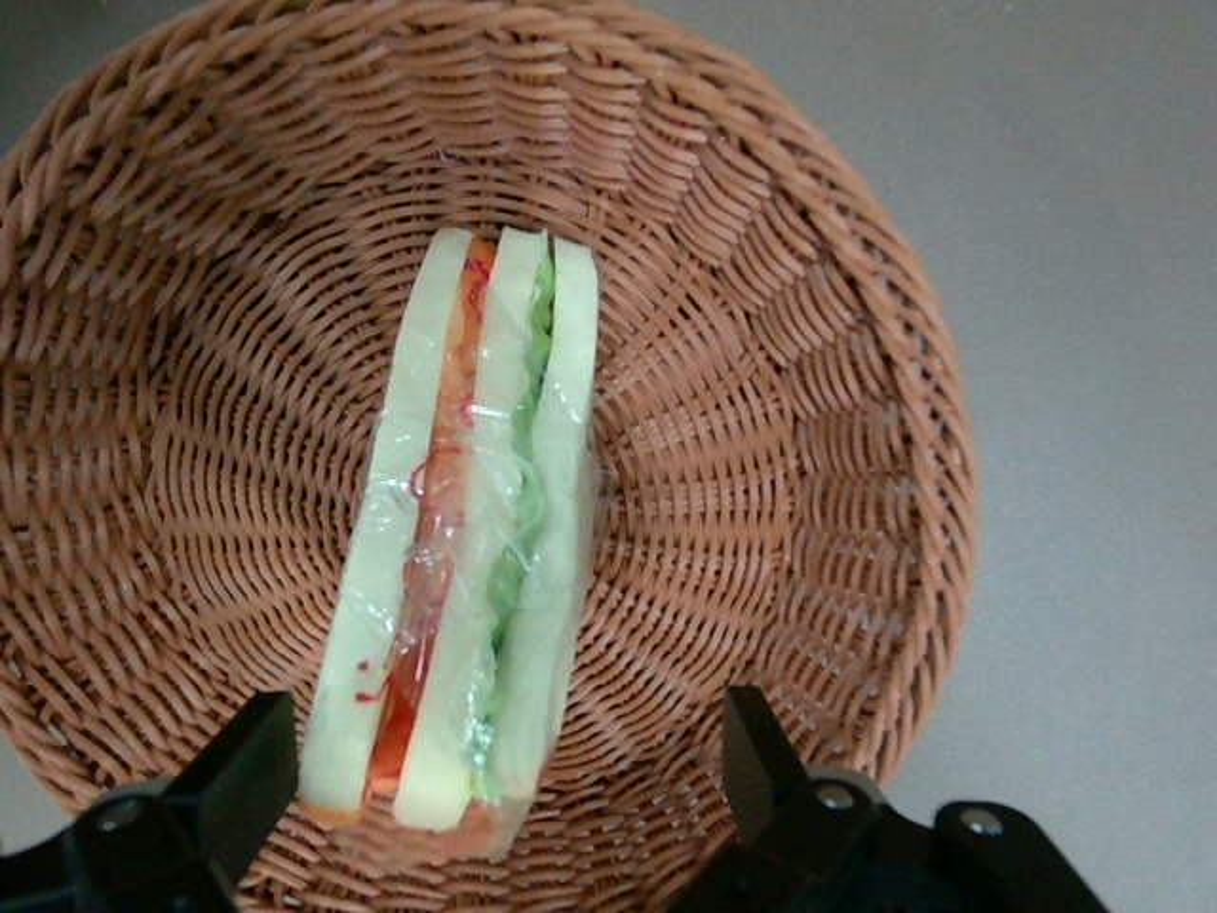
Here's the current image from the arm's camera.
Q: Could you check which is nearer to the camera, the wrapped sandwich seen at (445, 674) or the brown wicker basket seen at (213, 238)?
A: wrapped sandwich
